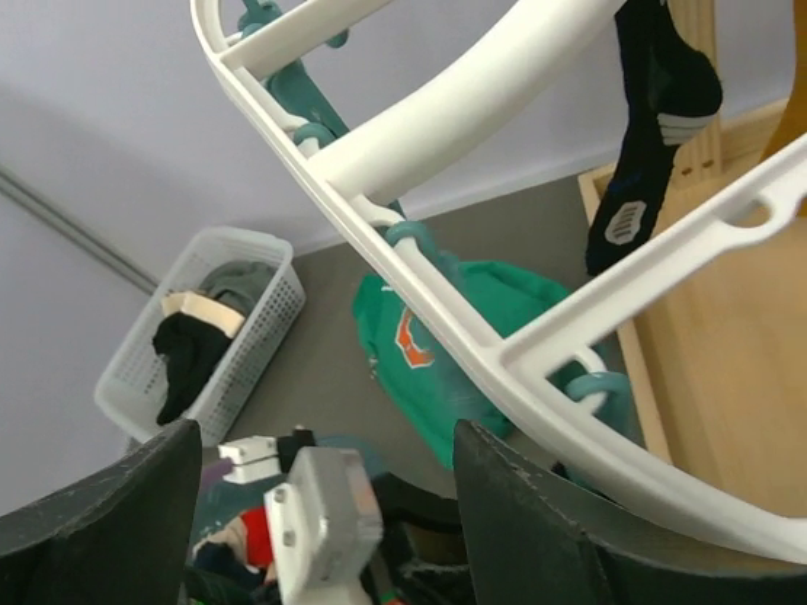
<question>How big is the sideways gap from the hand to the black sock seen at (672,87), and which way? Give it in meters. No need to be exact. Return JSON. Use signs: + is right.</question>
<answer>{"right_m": 0.25}</answer>
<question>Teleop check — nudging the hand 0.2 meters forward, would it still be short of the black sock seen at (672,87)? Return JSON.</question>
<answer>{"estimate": true}</answer>
